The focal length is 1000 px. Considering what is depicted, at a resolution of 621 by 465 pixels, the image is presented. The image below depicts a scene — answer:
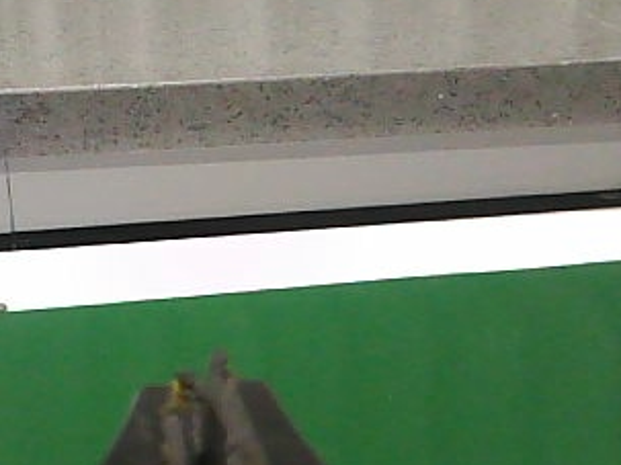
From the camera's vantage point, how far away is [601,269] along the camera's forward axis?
1.354ft

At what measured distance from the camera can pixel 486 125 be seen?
589mm

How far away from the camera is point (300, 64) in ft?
1.861

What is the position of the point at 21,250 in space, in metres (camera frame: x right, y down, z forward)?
(-0.165, 0.011, 0.560)

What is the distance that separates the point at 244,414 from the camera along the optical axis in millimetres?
110

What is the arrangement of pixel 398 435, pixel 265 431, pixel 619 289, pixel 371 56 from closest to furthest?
pixel 265 431 → pixel 398 435 → pixel 619 289 → pixel 371 56

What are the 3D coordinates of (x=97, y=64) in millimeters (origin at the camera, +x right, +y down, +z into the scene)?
(-120, -95, 559)

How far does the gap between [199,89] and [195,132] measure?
0.025m

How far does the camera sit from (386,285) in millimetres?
397

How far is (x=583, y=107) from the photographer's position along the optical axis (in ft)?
1.958

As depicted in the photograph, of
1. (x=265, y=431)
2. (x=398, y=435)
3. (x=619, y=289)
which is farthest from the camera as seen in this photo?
(x=619, y=289)

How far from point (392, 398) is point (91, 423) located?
9.7cm

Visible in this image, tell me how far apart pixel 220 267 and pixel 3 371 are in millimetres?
207

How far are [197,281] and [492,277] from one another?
0.559 feet

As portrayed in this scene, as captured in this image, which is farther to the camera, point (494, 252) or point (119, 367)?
point (494, 252)

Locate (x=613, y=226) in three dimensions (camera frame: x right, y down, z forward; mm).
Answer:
(163, -4, 571)

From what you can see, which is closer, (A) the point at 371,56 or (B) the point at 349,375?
(B) the point at 349,375

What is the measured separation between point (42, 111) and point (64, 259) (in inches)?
3.17

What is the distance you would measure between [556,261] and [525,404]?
21.9 centimetres

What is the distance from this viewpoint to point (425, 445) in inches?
12.26

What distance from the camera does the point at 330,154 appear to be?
574 mm

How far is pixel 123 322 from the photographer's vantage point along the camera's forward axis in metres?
0.366
